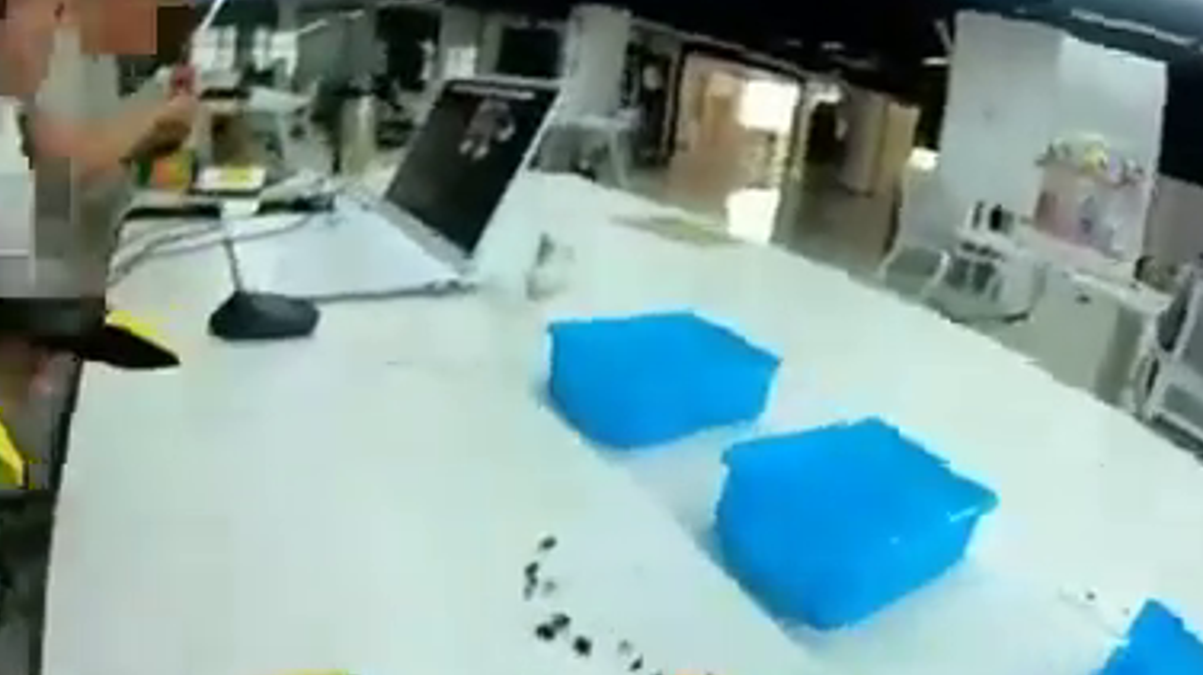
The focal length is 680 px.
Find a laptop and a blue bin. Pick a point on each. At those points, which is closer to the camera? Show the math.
Laptop: at (407, 241), depth: about 88.7 cm
Blue bin: at (670, 401), depth: about 46.9 cm
Compare the depths: 46.9 < 88.7
Answer: blue bin
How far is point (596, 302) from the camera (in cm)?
77.7
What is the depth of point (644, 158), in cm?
484.5
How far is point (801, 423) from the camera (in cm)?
53.9
